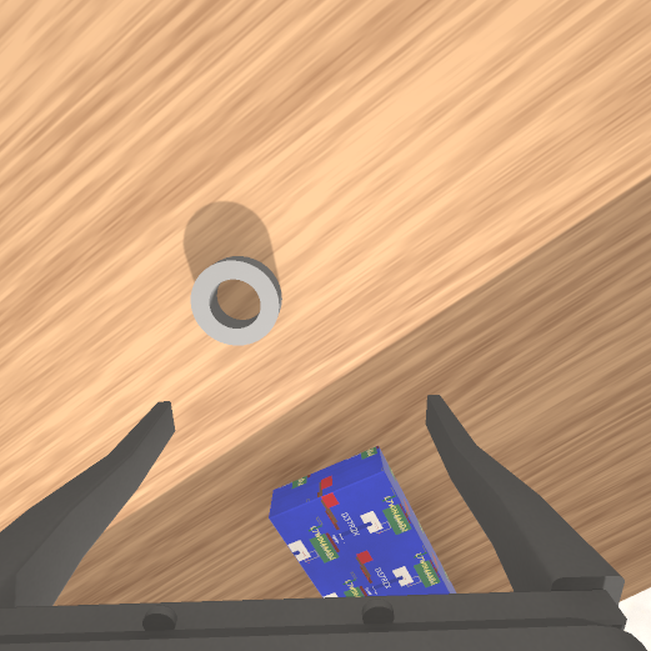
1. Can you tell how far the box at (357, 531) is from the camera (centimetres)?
29.1 centimetres
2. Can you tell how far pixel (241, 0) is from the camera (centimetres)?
21.5 centimetres
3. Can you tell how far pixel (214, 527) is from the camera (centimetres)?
32.7 centimetres
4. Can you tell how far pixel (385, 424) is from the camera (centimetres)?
29.8 centimetres
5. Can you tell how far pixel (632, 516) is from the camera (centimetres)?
32.7 centimetres
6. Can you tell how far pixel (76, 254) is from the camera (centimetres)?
25.7 centimetres
